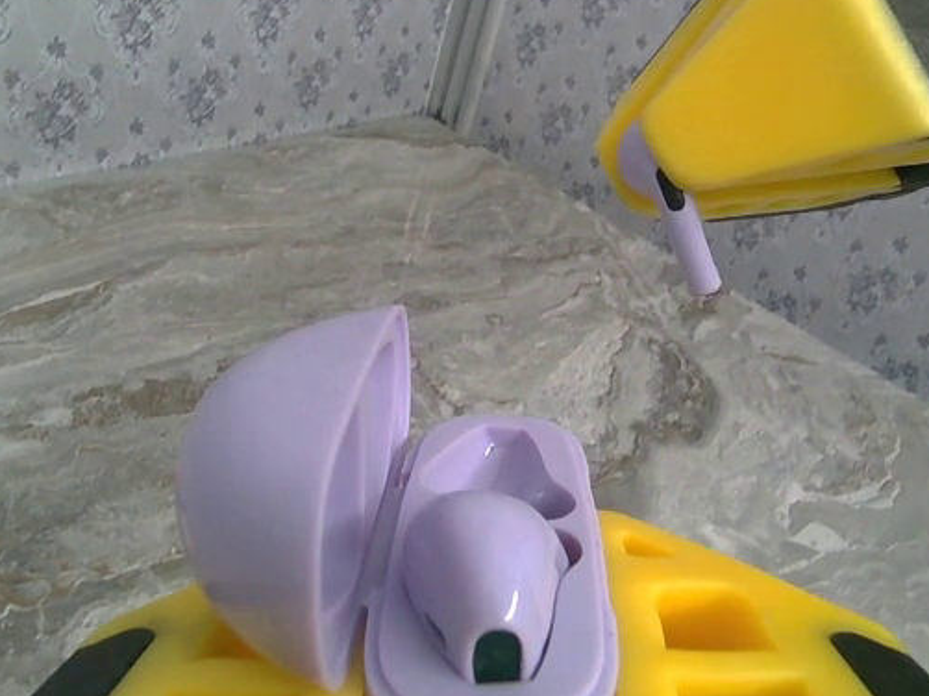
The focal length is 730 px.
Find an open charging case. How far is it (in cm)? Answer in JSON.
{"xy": [287, 497], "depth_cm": 5.3}
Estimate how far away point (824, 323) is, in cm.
65.7
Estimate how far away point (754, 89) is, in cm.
9.8
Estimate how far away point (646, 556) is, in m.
0.075
